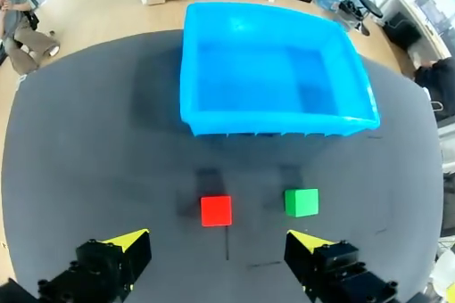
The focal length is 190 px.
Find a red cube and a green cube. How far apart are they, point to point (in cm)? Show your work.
Red cube: pixel (217, 210), depth ~ 18.1 cm
Green cube: pixel (300, 201), depth ~ 18.5 cm
Difference across the image ~ 8.9 cm
Depth difference = 18.5 - 18.1 = 0.4 cm
Total distance = sqrt(difference across the image**2 + depth difference**2) = sqrt(8.9**2 + 0.4**2) = 8.9 cm
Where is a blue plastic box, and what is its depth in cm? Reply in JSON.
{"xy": [273, 71], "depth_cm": 23.1}
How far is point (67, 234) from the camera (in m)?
0.190
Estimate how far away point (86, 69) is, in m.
0.224
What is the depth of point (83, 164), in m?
0.205
